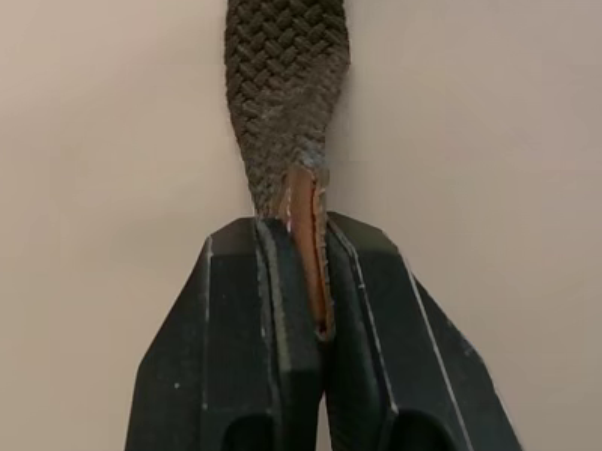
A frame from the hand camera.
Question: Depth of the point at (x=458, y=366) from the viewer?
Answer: ~6.4 cm

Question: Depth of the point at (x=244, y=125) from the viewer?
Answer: ~12.6 cm

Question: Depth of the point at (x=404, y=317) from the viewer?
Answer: ~6.7 cm

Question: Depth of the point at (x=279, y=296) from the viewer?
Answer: ~6.7 cm

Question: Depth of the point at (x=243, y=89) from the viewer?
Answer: ~13.1 cm

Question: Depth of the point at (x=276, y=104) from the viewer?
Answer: ~12.6 cm

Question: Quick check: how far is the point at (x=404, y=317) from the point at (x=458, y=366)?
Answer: ~0.8 cm

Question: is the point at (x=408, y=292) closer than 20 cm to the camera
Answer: yes

